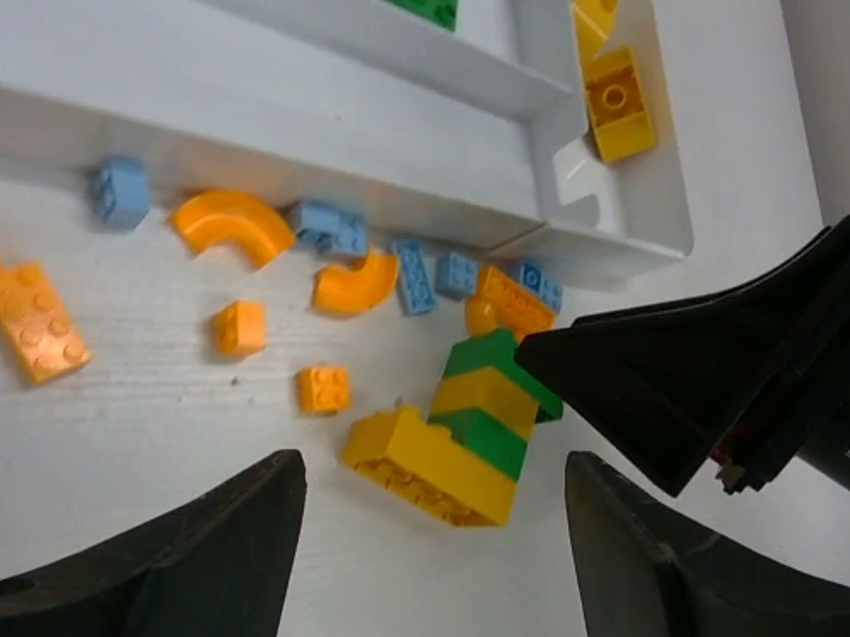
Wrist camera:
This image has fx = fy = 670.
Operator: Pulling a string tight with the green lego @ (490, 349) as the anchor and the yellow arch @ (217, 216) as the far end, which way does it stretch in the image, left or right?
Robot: Left.
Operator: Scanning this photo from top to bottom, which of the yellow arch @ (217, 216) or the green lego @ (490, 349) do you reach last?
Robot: The green lego.
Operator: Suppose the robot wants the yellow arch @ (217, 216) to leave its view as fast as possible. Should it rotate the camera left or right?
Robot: Right.
